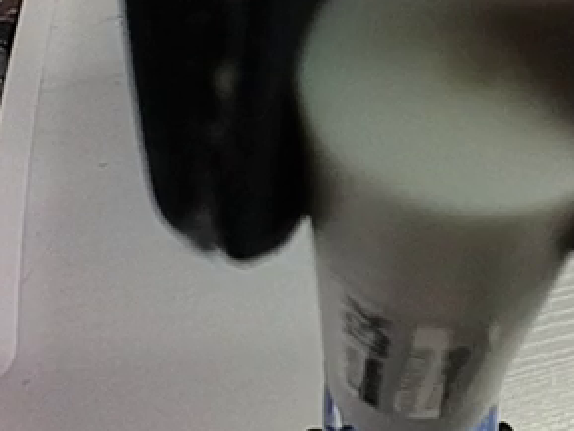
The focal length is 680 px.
Now determine: pixel (x=50, y=122) or pixel (x=283, y=322), which is farther from the camera?

pixel (x=50, y=122)

Tell me the distance between pixel (x=42, y=257) and pixel (x=50, y=122). Answer in m.

0.08

Is pixel (x=70, y=300) in excess of 0.2m from the lens? Write 1 for yes and 0 for no.

1

Give the depth of pixel (x=120, y=72) relative to the camera. Answer in m.

0.35

Estimate the camera's range to pixel (x=72, y=283). Answer in m.

0.29

If you stretched a string from pixel (x=70, y=300) straight to pixel (x=138, y=271), how long would it be? Answer in m.

0.03

How far back from the lens is pixel (x=138, y=271)? Answer in m.

0.29

